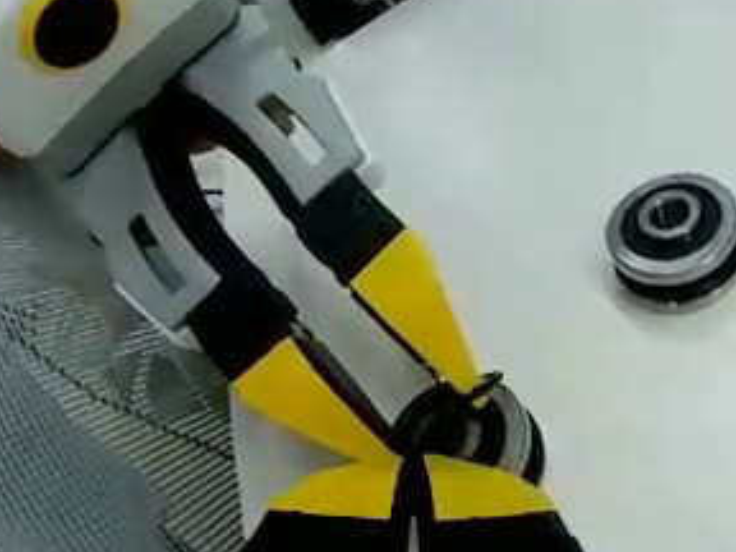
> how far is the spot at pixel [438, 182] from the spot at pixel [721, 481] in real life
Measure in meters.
0.190 meters
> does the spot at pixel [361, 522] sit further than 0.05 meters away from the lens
yes
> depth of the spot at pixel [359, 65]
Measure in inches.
18.2 inches
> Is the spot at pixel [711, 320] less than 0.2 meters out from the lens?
yes
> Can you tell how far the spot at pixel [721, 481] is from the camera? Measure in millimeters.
102 millimeters
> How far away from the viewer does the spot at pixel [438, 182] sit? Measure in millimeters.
258 millimeters
